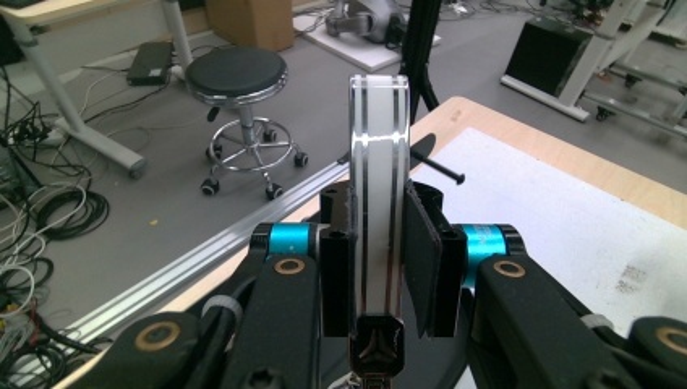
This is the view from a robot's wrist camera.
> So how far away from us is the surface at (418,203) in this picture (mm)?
88 millimetres.
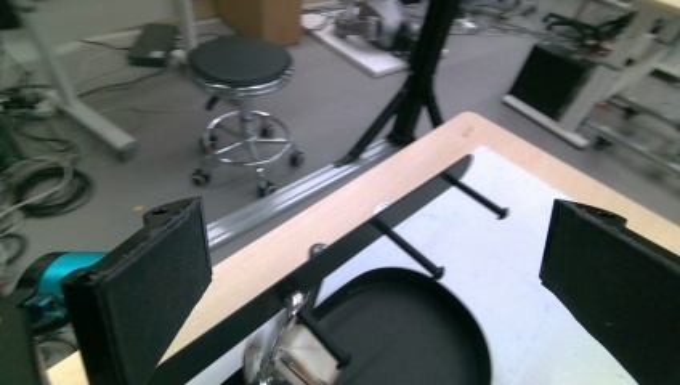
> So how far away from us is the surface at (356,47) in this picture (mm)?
2256 millimetres.
